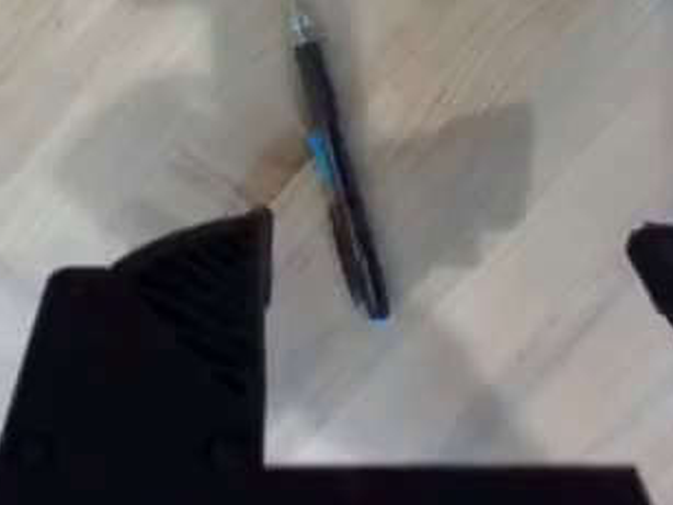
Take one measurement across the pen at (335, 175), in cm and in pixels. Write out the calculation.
True size ≈ 13.9 cm
Endpoints: (292, 10), (374, 320)
Apparent size = √((374 - 292)² + (320 - 10)²) = 321 px
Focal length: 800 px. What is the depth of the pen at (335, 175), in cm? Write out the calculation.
Depth = focal length × true size / apparent size = 800 × 13.9 / 321 = 34.6 cm
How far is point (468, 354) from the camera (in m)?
0.37
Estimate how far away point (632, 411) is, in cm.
38.6
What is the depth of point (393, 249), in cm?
35.9
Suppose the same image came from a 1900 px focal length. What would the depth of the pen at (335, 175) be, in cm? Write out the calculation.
Depth = focal length × true size / apparent size = 1900 × 13.9 / 321 = 82.3 cm
